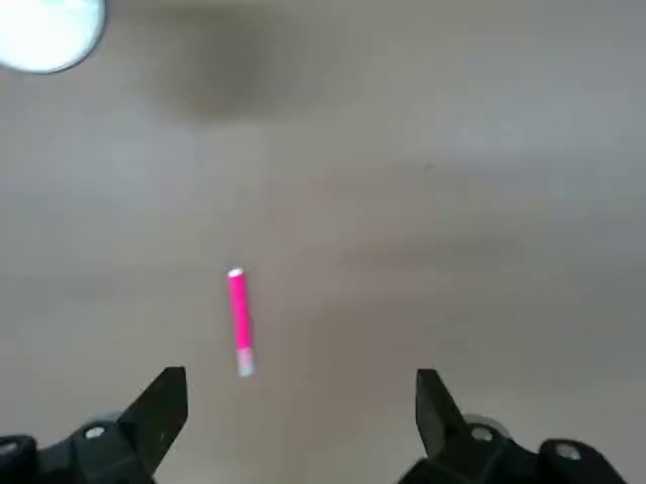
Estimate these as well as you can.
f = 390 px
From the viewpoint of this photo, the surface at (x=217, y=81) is 414 mm away.
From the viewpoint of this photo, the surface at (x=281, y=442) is 507 mm away.
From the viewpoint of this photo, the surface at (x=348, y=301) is 471 mm away.
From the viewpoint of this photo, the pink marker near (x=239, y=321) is 465 mm away.
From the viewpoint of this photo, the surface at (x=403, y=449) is 518 mm away.
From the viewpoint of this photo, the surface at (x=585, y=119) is 440 mm away.
